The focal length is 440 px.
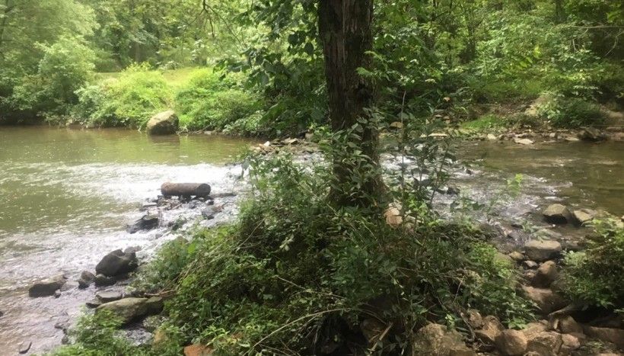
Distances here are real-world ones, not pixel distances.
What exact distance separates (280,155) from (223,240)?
1.16 meters

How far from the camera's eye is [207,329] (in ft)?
10.7

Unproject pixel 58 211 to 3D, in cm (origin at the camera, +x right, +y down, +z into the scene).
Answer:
(-488, 64, 844)

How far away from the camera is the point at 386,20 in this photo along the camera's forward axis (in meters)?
4.77

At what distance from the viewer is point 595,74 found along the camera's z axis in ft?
39.4

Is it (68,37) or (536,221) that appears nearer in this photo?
(536,221)

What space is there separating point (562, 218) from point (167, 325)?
5.21m

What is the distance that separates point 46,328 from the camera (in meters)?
4.45

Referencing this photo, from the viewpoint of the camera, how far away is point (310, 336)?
10.3 feet

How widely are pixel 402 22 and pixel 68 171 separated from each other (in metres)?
10.8

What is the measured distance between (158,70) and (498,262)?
1063 inches

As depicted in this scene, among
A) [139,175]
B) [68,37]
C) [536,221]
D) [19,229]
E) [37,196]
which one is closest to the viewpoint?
[536,221]

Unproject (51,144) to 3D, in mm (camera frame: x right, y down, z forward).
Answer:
(-10175, -1307, 17125)

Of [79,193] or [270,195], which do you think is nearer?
[270,195]

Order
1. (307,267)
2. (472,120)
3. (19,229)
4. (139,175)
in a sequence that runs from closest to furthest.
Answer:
(307,267) < (19,229) < (139,175) < (472,120)

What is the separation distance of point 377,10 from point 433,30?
5.23 ft

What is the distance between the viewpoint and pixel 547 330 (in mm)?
3117

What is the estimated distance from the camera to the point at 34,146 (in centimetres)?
1658

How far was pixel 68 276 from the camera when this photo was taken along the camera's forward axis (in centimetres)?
563

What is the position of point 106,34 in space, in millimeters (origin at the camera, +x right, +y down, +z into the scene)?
(-16306, -11333, 34750)

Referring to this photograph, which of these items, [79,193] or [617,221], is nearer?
[617,221]

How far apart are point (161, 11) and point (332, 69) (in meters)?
3.59

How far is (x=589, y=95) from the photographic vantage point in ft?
40.9
